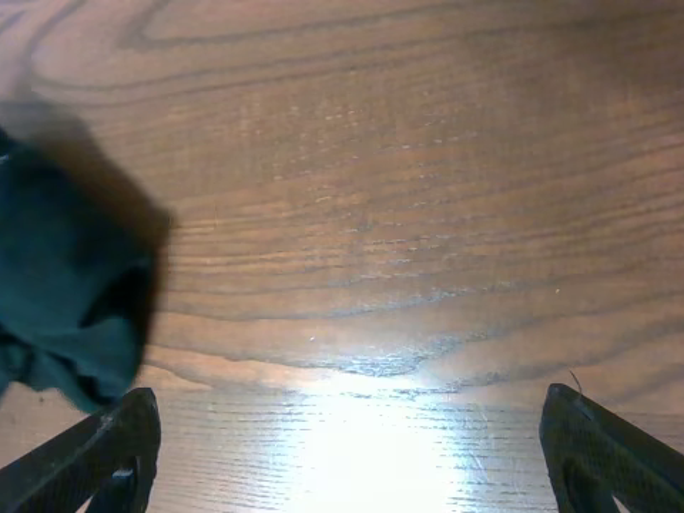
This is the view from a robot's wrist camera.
| the point at (301, 314) depth value | 11.2 in. |
| the point at (496, 386) distance from lens | 9.7 in. |
| deeper of the point at (499, 368) and the point at (203, 137) | The point at (203, 137). |
| depth reading for the point at (421, 348) | 10.2 in. |
